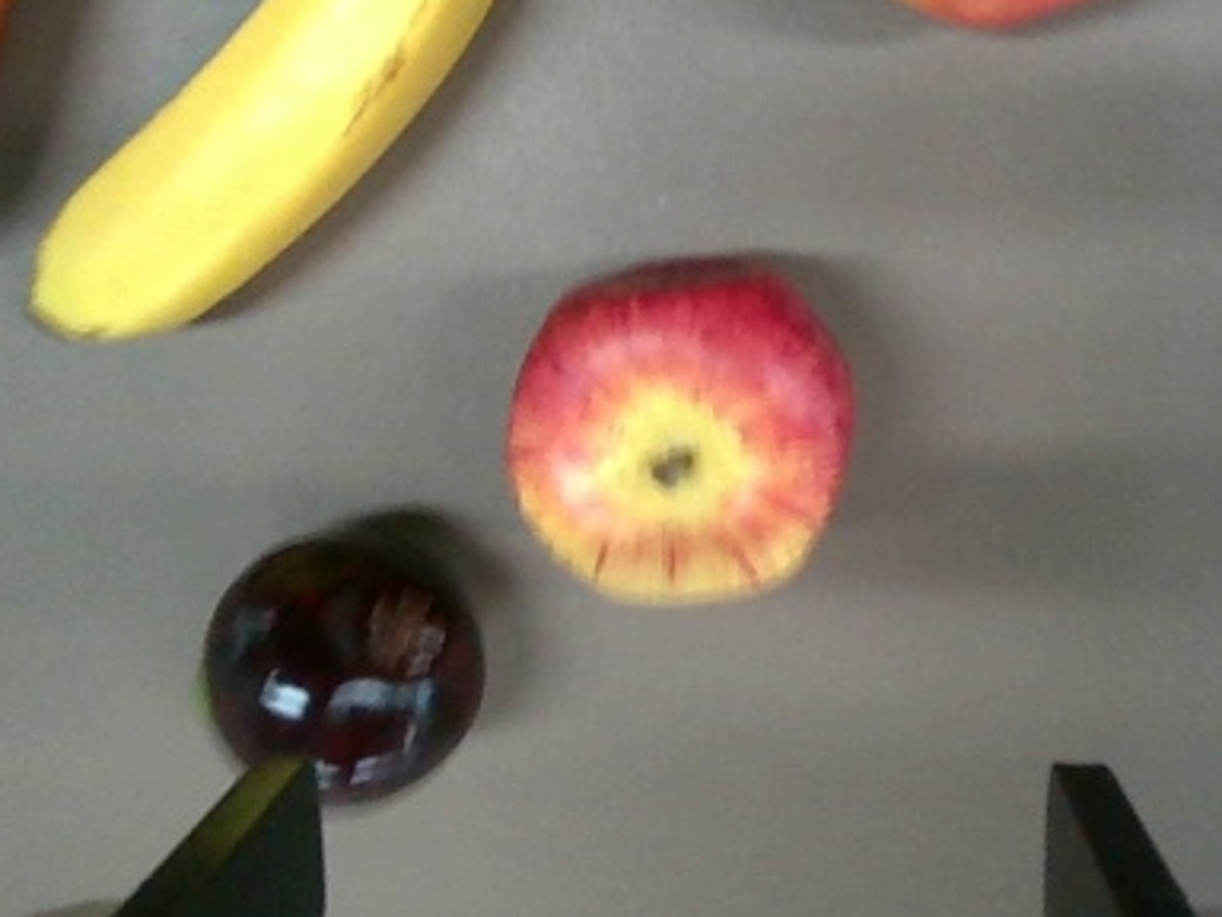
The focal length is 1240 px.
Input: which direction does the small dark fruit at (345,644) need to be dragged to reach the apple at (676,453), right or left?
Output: right
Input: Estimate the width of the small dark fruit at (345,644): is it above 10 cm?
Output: no
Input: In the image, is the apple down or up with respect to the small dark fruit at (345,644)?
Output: up
